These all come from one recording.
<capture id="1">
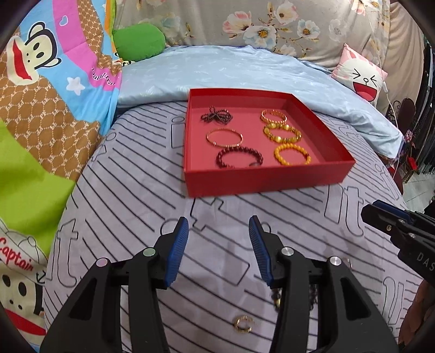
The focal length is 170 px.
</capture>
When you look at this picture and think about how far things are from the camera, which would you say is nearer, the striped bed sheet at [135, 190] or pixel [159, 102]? The striped bed sheet at [135, 190].
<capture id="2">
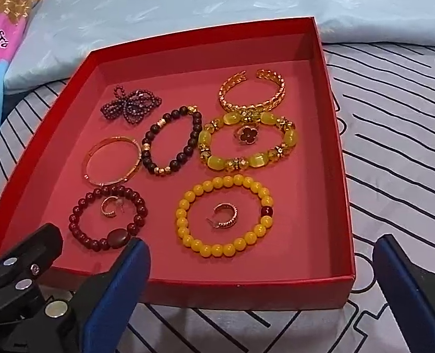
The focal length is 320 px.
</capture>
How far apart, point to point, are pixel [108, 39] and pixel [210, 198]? Approx. 25.7 cm.
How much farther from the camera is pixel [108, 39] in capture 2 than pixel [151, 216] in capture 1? 17.3 cm.
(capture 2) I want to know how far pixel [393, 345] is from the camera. Approx. 13.5 cm.
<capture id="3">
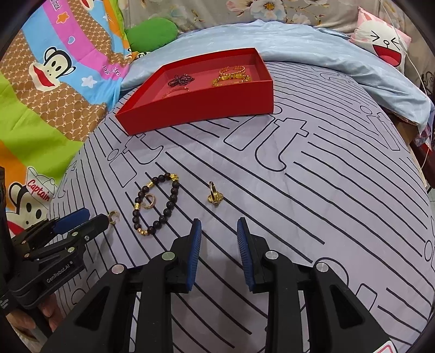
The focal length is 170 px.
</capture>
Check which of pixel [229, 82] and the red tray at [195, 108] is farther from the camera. Pixel [229, 82].
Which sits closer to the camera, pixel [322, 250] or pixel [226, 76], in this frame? Pixel [322, 250].
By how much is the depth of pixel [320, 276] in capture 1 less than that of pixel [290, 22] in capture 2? 20.7 cm.
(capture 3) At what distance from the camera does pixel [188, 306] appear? Approx. 10.8 cm.
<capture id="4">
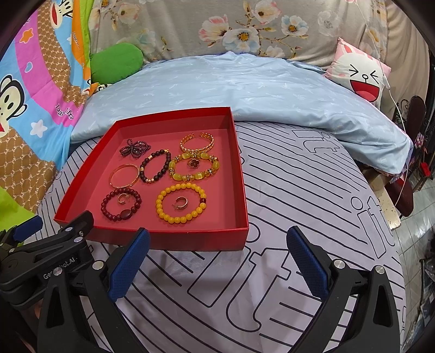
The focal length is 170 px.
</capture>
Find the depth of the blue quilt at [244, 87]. Approx. 41.4 cm.
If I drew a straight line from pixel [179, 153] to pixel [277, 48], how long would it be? Approx. 100.3 cm.
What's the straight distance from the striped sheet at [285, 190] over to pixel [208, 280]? Approx. 14.8 cm.
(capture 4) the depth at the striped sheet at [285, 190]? Approx. 21.3 cm.
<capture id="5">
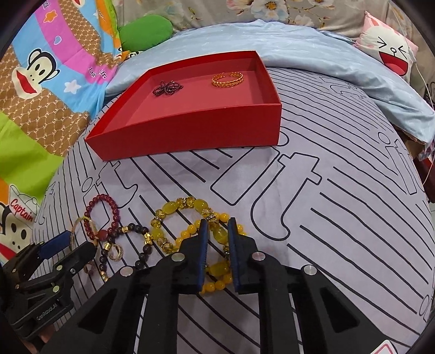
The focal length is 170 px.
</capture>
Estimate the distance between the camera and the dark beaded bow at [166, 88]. Approx. 28.6 cm.
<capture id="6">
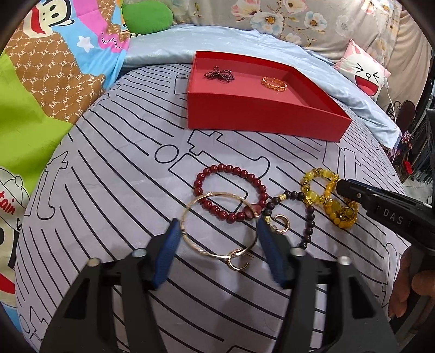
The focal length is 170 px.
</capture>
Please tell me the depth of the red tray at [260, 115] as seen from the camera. Approx. 18.1 cm.
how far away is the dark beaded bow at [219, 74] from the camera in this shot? Approx. 29.4 cm.
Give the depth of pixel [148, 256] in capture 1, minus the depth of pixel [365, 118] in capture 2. -16.0 cm.
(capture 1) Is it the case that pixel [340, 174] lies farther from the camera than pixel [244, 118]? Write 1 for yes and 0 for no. 0
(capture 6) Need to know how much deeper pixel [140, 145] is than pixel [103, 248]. Approx. 6.7 cm.
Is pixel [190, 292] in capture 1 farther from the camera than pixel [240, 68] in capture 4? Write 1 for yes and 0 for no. 0
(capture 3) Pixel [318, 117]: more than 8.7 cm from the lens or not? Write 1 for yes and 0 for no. 1
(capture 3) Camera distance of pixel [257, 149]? Approx. 18.0 cm.
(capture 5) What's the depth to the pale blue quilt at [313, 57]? Approx. 26.0 cm.
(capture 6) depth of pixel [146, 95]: Approx. 23.9 cm.
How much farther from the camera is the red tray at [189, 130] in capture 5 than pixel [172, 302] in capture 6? 6.5 cm.
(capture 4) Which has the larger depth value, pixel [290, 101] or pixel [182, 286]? Pixel [290, 101].
